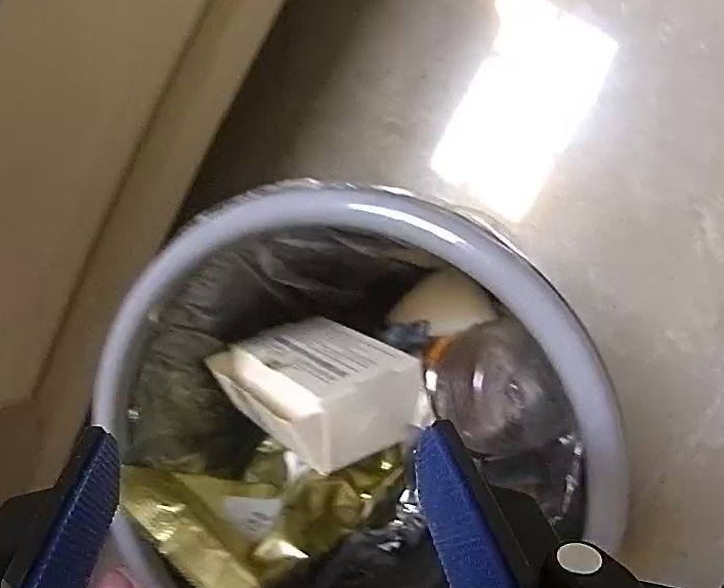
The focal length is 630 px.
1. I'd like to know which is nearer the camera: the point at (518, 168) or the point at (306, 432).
point at (306, 432)
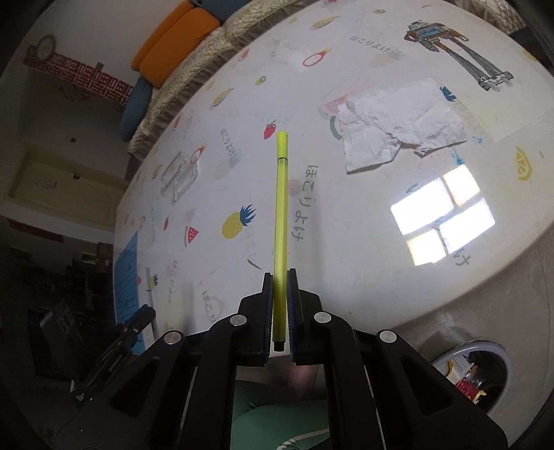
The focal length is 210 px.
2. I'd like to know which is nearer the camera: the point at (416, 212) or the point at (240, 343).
point at (240, 343)
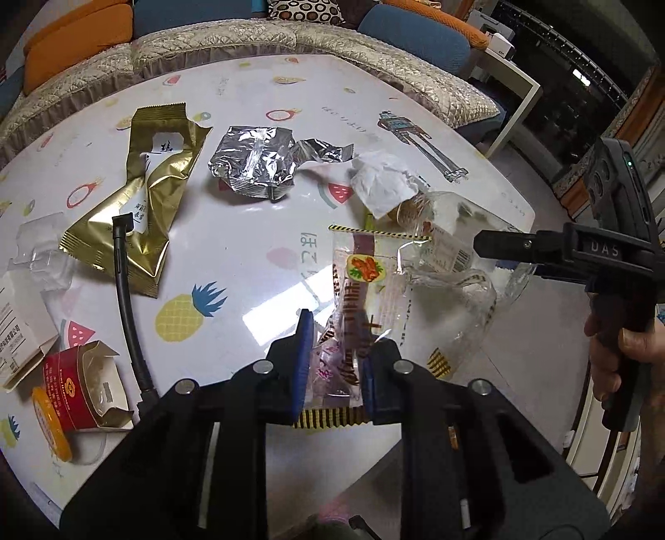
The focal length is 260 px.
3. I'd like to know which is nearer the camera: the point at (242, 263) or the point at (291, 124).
point at (242, 263)
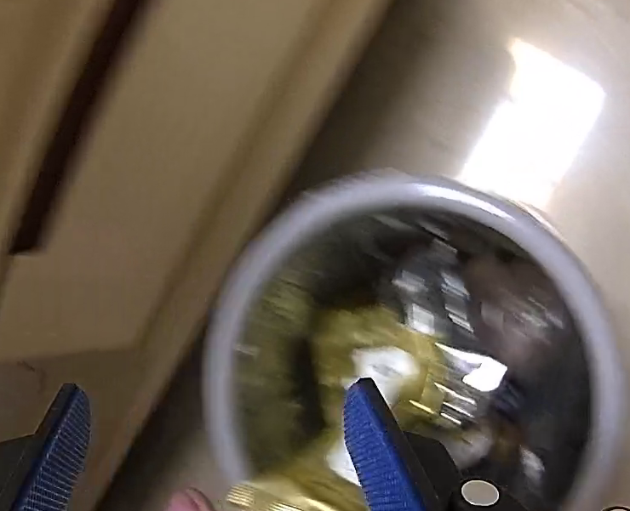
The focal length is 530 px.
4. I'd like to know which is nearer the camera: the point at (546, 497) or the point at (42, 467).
point at (42, 467)
